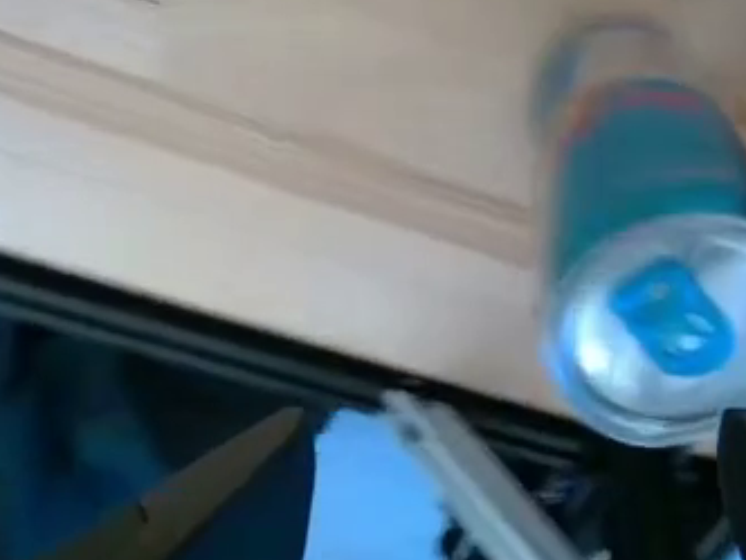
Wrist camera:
From fingertips to the can, what's the distance? Report lengths in centimeters. Format: JSON
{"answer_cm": 5.3}
